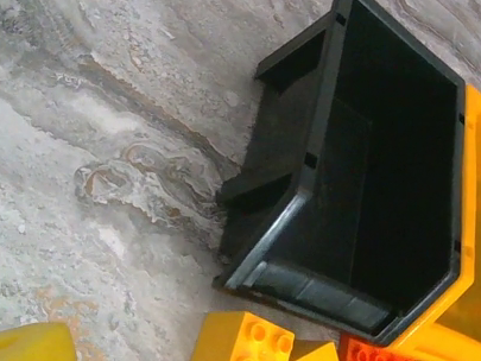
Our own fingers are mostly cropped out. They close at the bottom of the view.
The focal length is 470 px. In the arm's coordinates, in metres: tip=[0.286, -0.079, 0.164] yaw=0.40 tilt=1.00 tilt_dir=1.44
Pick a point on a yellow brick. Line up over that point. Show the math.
Yellow brick: pixel (241, 347)
Where the gripper would land: (76, 348)
Error right in the image ≈ 0.062 m
Error up in the image ≈ 0.001 m
Image right, in the arm's axes = (cos(yaw), sin(yaw)) = (cos(0.40), sin(0.40)) = (0.921, 0.389)
Image up, in the arm's axes = (-sin(yaw), cos(yaw)) = (-0.389, 0.921)
Move = error right * image right + error up * image up = 0.062 * (0.921, 0.389) + 0.001 * (-0.389, 0.921) = (0.057, 0.025) m
Goal = tip + move = (0.286, -0.079) + (0.057, 0.025) = (0.343, -0.054) m
Distance to move = sqrt(0.057^2 + 0.025^2) = 0.062 m
Lined up to begin with (within 0.02 m)? 0.062 >= 0.02, so no
